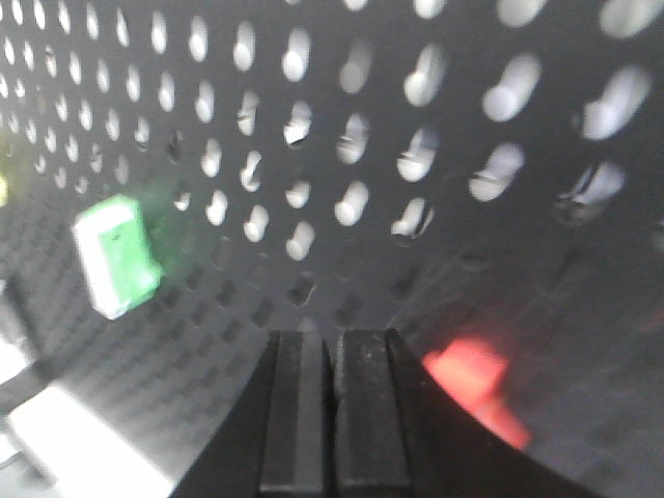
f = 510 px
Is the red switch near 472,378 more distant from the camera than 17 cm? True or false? false
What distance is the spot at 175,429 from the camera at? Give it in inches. 10.1 in or so.
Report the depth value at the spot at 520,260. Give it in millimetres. Estimated at 118 mm.
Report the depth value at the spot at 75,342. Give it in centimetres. 29.5 cm from the camera.
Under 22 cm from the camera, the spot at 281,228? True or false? true
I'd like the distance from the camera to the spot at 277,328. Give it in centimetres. Looks like 17.8 cm.
